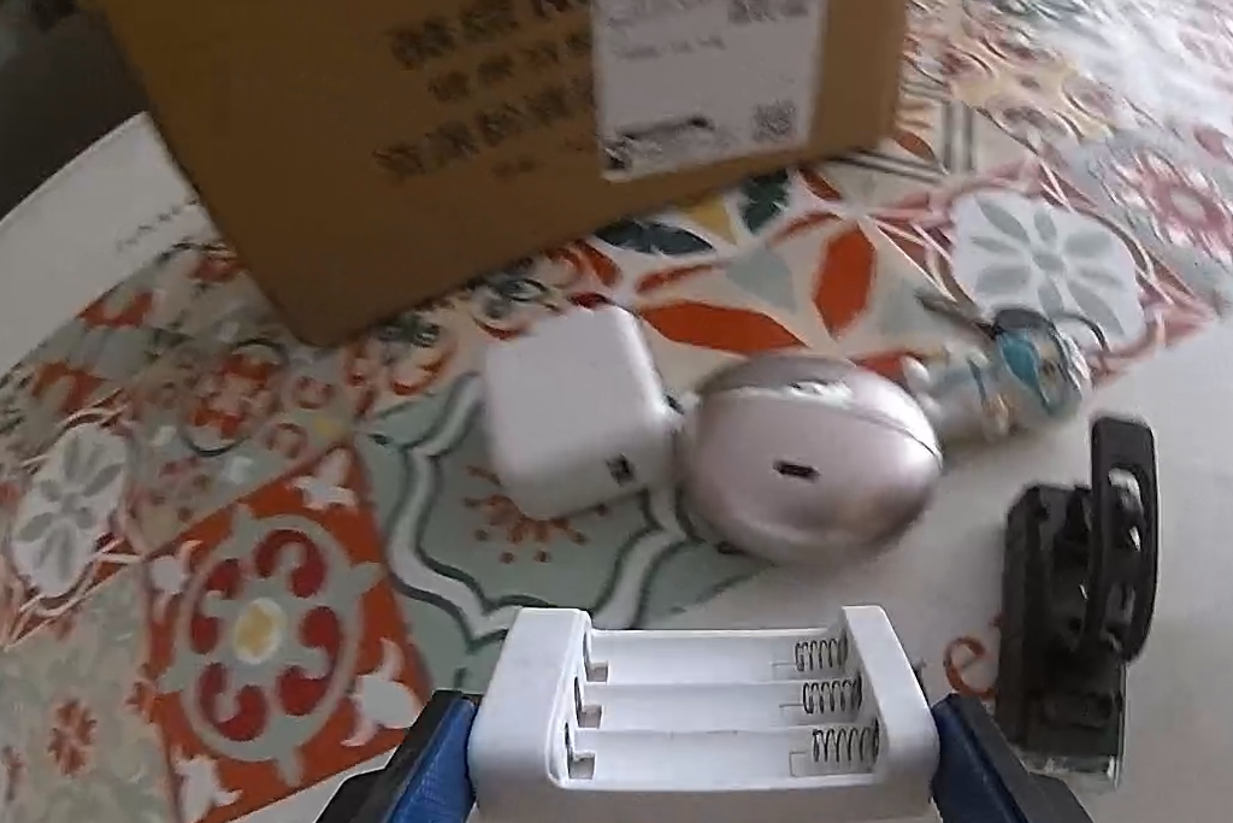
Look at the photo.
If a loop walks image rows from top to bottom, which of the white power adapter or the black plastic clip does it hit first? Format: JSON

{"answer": "the white power adapter"}

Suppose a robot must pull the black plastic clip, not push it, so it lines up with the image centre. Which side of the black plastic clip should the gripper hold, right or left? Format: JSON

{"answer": "left"}

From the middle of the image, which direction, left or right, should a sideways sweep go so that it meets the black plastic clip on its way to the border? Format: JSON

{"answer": "right"}

